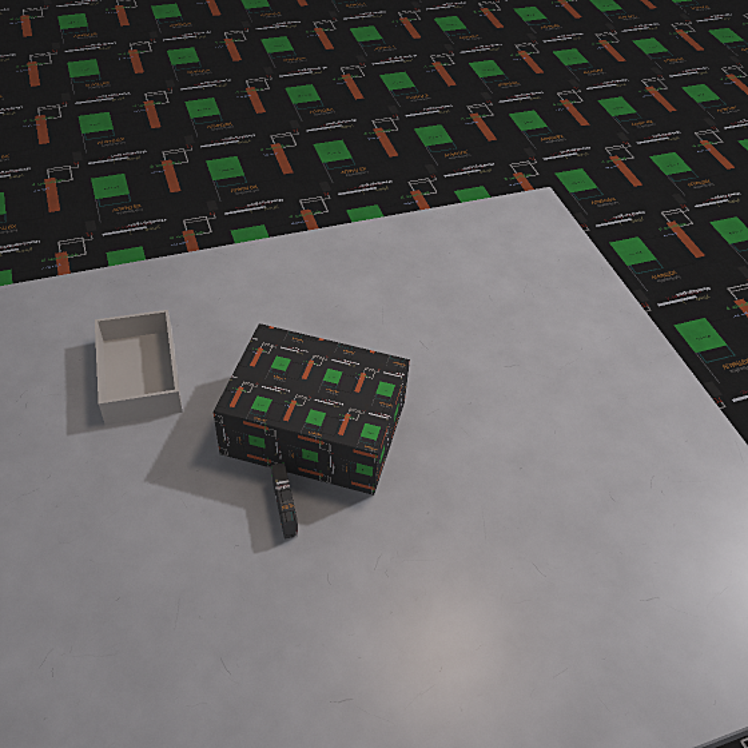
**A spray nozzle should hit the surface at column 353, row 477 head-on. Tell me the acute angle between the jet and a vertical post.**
Roughly 90°.

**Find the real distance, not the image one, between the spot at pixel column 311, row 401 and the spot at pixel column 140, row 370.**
Roughly 8.6 in.

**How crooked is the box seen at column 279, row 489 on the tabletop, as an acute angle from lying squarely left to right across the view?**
Roughly 76°.

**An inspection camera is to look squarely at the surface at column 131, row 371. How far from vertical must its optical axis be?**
Roughly 0°.

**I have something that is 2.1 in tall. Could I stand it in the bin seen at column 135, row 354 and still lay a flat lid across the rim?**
No.

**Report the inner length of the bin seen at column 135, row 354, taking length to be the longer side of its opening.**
Roughly 4.4 in.

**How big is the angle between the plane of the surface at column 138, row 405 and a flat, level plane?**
Roughly 89°.

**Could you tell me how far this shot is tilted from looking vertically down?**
Roughly 41°.

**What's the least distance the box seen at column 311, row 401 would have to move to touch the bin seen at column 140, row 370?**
Roughly 2.2 in.

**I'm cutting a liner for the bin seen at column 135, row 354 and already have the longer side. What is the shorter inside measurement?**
Roughly 2.8 in.

